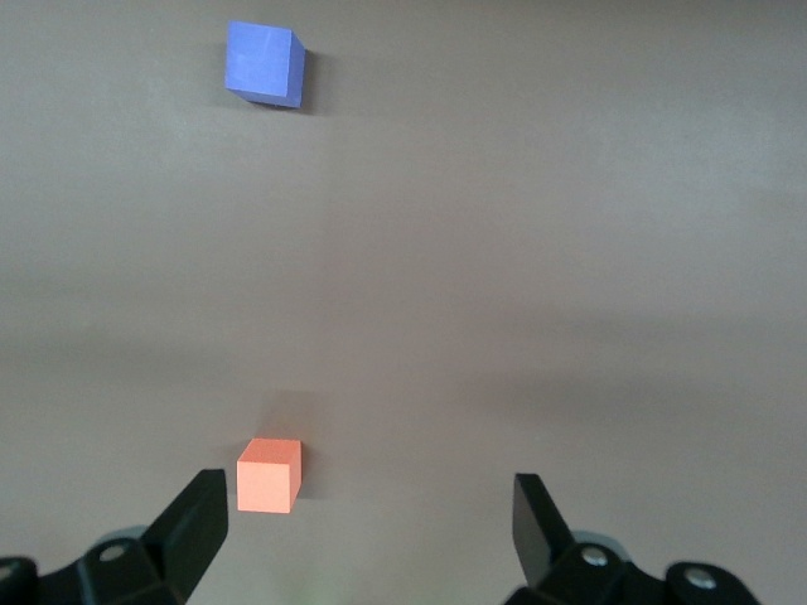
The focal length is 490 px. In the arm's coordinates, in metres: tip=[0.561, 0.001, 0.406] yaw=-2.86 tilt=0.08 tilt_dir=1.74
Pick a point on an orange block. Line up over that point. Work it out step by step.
Orange block: at (267, 474)
Spot straight below the gripper: (396, 288)
Offset right in the picture ≈ -0.148 m
Offset up in the picture ≈ -0.203 m
Picture right, in the arm's axes = (cos(yaw), sin(yaw)) = (cos(-2.86), sin(-2.86)) = (-0.961, -0.278)
Picture up, in the arm's axes = (-sin(yaw), cos(yaw)) = (0.278, -0.961)
Move = offset right × picture right + offset up × picture up = -0.148 × (-0.961, -0.278) + (-0.203) × (0.278, -0.961) = (0.086, 0.236) m
New position = tip + move = (0.561, 0.001) + (0.086, 0.236) = (0.647, 0.237) m
Distance to move = √(0.086² + 0.236²) = 0.251 m
Lined up before moving (within 0.02 m)? 0.251 ≥ 0.02, so no
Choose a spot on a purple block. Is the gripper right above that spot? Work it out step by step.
Purple block: at (265, 64)
Spot straight below the gripper: (396, 288)
Offset right in the picture ≈ -0.120 m
Offset up in the picture ≈ 0.226 m
Picture right, in the arm's axes = (cos(yaw), sin(yaw)) = (cos(-2.86), sin(-2.86)) = (-0.961, -0.278)
Picture up, in the arm's axes = (-sin(yaw), cos(yaw)) = (0.278, -0.961)
Move = offset right × picture right + offset up × picture up = -0.120 × (-0.961, -0.278) + 0.226 × (0.278, -0.961) = (0.178, -0.184) m
New position = tip + move = (0.561, 0.001) + (0.178, -0.184) = (0.739, -0.183) m
Distance to move = √(0.178² + (-0.184)²) = 0.256 m
Lined up (within 0.02 m)? 0.256 ≥ 0.02, so no
